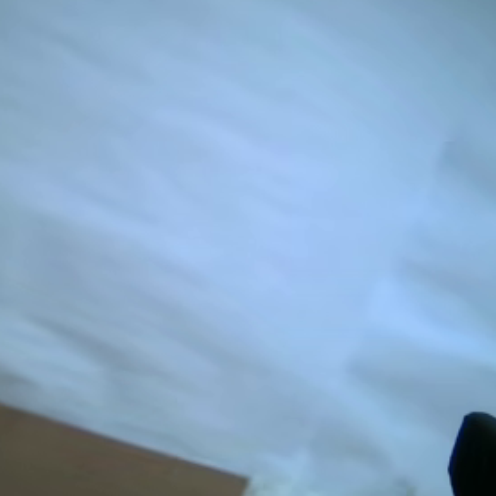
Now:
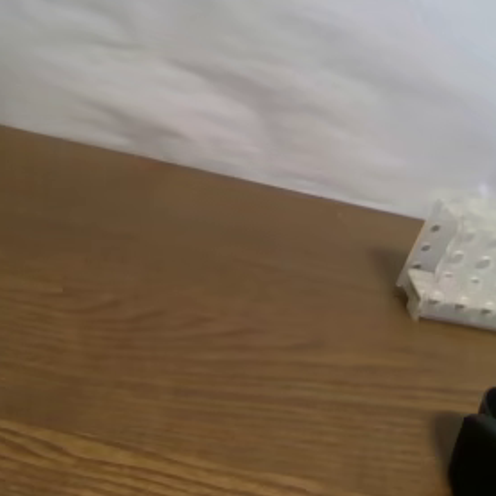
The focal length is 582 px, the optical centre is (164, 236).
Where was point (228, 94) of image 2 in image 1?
[78, 351]
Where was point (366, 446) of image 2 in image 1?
out of view
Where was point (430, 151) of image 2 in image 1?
[255, 417]
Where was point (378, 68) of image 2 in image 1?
[211, 343]
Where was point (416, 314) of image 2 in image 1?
out of view
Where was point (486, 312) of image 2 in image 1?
out of view
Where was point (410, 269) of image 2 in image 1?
out of view
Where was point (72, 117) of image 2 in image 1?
out of view
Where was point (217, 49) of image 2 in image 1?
[71, 311]
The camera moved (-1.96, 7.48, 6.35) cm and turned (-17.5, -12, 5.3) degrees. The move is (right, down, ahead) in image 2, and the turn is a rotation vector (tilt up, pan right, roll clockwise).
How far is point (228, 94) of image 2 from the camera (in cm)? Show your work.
Match in image 1: (78, 351)
Lens distortion: small
Without the rotation = (78, 351) rotated by (17.5, 12, -5.3) degrees = (204, 173)
Disparity in y = 173 - 94 = 79 px
Pixels from centre = 173 - 236 = -63 px
Depth = (focal length * move down - pixels from centre * move ahead) / disparity = (582 * 7.48 - (-63) * 6.35) / 79 = (4353.36 - (-400.05)) / 79 = 4753.41 / 79 = 60.2 cm
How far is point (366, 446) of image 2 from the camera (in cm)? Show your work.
Match in image 1: out of view, so can't triangulate
Depth by eye ≈ 33.7 cm
